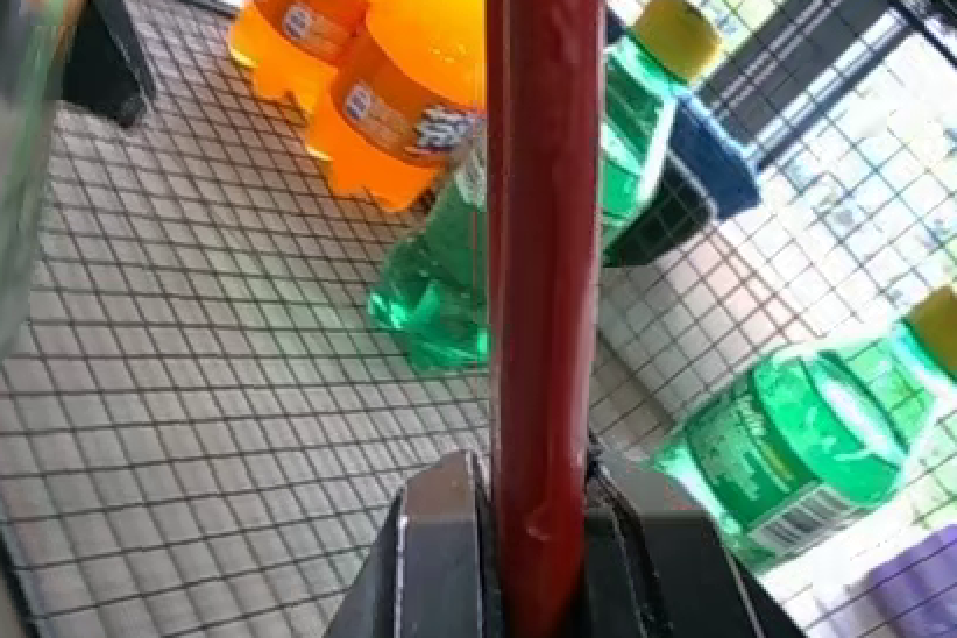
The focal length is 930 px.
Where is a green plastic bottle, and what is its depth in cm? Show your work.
Position in the image: (809, 443)
Opposite edges: (788, 350), (896, 493)
Apparent size = sqrt((896 - 788)^2 + (493 - 350)^2) = 179 px
True size ≈ 5.6 cm
Depth = focal length * true size / apparent size = 930 * 5.6 / 179 = 29.1 cm
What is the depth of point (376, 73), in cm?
36.1
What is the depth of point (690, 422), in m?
0.32
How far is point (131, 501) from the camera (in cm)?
24.3
